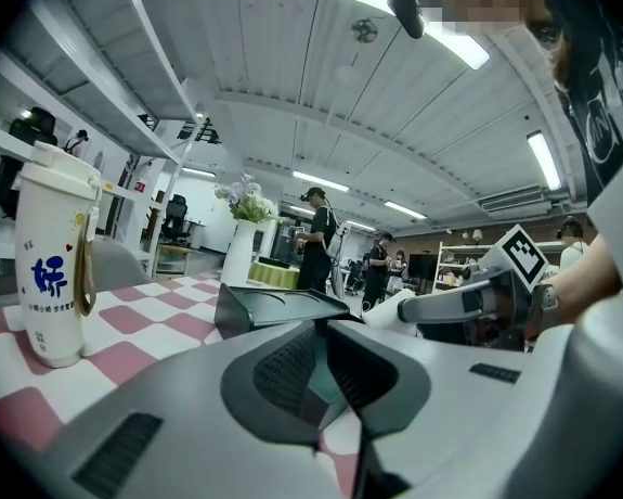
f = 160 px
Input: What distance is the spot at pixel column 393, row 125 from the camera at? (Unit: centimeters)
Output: around 175cm
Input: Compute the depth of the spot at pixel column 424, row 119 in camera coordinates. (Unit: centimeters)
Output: around 146cm
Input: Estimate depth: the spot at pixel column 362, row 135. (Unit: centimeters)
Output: around 194cm
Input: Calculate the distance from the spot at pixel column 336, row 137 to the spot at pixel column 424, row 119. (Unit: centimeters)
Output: around 135cm
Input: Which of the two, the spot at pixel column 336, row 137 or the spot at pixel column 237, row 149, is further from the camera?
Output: the spot at pixel column 237, row 149
